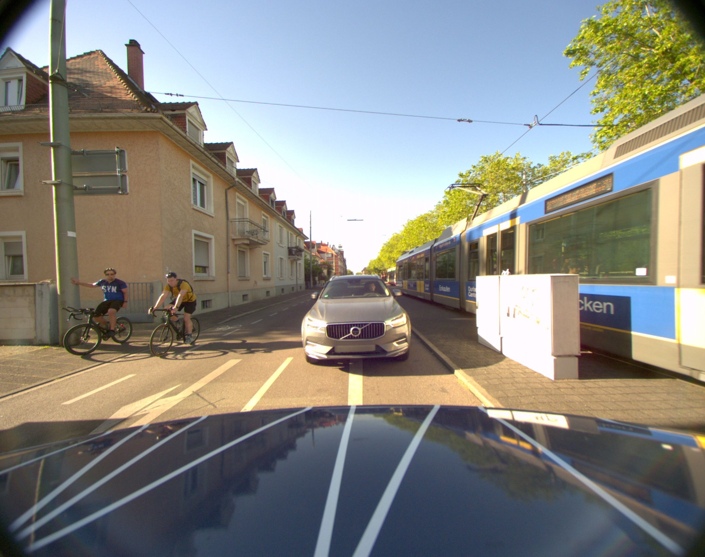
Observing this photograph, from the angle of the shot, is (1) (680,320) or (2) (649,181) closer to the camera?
(1) (680,320)

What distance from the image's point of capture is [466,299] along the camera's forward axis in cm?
798

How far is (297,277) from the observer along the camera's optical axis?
30.4 meters

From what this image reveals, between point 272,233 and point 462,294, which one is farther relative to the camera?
point 272,233

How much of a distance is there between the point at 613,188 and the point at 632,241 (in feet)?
2.59

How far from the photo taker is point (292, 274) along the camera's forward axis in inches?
1142

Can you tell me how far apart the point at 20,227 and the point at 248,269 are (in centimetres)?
929

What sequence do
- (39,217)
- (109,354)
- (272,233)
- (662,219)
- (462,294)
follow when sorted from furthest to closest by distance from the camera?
(272,233) → (39,217) → (462,294) → (109,354) → (662,219)

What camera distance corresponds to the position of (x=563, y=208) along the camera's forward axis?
4.26 metres

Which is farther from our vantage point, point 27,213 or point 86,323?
point 27,213

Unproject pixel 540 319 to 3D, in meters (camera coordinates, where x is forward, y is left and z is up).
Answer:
(3.41, -2.56, -0.52)

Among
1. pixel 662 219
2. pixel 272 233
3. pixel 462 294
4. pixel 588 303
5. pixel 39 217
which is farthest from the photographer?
pixel 272 233

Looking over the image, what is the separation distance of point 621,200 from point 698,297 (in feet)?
4.62

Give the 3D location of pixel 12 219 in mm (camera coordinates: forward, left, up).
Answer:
(9198, 12686, 2291)

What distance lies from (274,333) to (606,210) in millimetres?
8108

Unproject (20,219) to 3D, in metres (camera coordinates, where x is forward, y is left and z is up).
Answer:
(9.19, 12.39, 2.31)

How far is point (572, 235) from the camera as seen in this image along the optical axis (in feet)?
21.8

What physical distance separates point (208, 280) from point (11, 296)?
249 inches

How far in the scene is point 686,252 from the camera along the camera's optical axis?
9.71ft

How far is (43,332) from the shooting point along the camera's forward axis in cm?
579

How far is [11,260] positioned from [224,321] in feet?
27.3

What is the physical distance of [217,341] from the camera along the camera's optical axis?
23.8 ft

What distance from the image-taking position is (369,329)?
12.4ft
